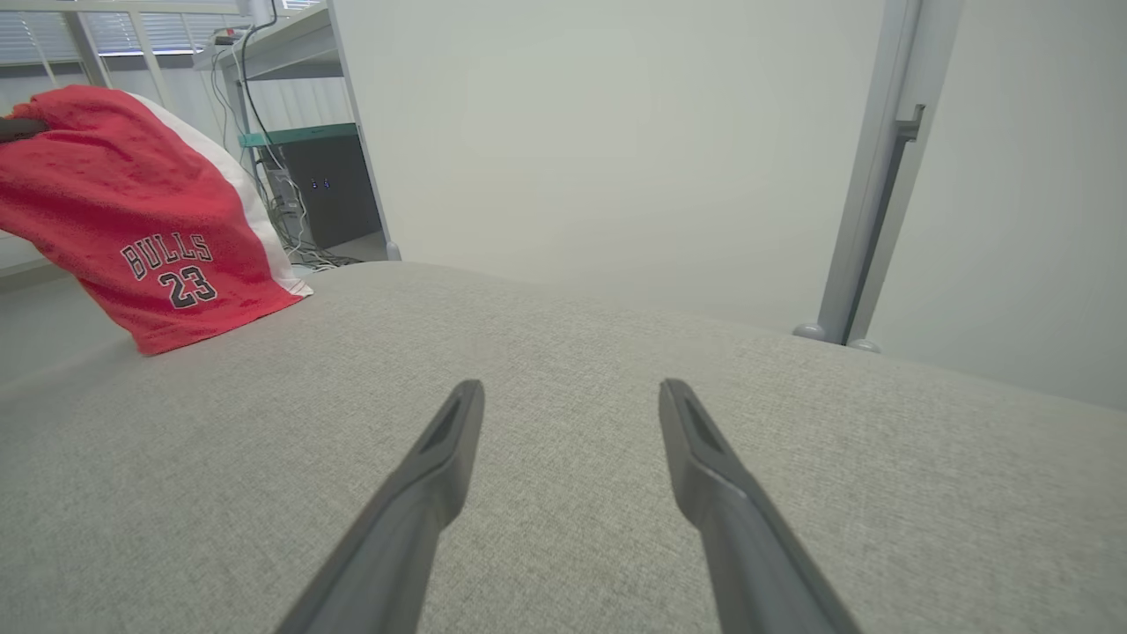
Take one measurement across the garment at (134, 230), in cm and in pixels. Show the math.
True size ≈ 15.9 cm
Endpoints: (83, 289), (212, 141)
Size in the image = √((212 - 83)² + (289 - 141)²) = 196 px
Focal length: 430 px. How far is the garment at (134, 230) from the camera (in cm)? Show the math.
Depth = focal length · true size / size in the image = 430 · 15.9 / 196 = 34.9 cm
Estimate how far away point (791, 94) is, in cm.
48.8
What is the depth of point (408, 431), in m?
0.221
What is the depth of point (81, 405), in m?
0.279
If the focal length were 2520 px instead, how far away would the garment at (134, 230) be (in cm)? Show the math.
Depth = focal length · true size / size in the image = 2520 · 15.9 / 196 = 204.4 cm
